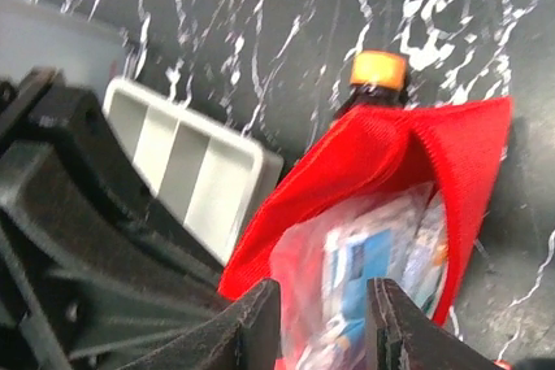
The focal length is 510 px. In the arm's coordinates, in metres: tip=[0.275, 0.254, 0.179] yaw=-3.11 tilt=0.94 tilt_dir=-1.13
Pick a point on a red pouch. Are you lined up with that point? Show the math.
Red pouch: pixel (378, 149)
Where the gripper would land if lowered straight down: (369, 273)
Offset right in the image ≈ 0.010 m
Offset up in the image ≈ 0.041 m
Image right, in the arm's axes = (cos(yaw), sin(yaw)) = (cos(-3.11), sin(-3.11)) = (-1.000, -0.032)
Image up, in the arm's axes = (-sin(yaw), cos(yaw)) = (0.032, -1.000)
Move = offset right · image right + offset up · image up = 0.010 · (-1.000, -0.032) + 0.041 · (0.032, -1.000) = (-0.009, -0.041) m
Target = tip + move = (0.275, 0.254) + (-0.009, -0.041) = (0.266, 0.213) m
Length of the move = √((-0.009)² + (-0.041)²) = 0.042 m
Lined up (within 0.02 m)? 0.042 ≥ 0.02, so no
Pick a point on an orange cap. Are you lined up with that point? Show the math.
Orange cap: pixel (376, 68)
Where the gripper would land if lowered straight down: (369, 273)
Offset right in the image ≈ -0.038 m
Offset up in the image ≈ 0.097 m
Image right, in the arm's axes = (cos(yaw), sin(yaw)) = (cos(-3.11), sin(-3.11)) = (-1.000, -0.032)
Image up, in the arm's axes = (-sin(yaw), cos(yaw)) = (0.032, -1.000)
Move = offset right · image right + offset up · image up = -0.038 · (-1.000, -0.032) + 0.097 · (0.032, -1.000) = (0.041, -0.096) m
Target = tip + move = (0.275, 0.254) + (0.041, -0.096) = (0.316, 0.158) m
Length of the move = √(0.041² + (-0.096)²) = 0.104 m
Lined up (within 0.02 m)? 0.104 ≥ 0.02, so no
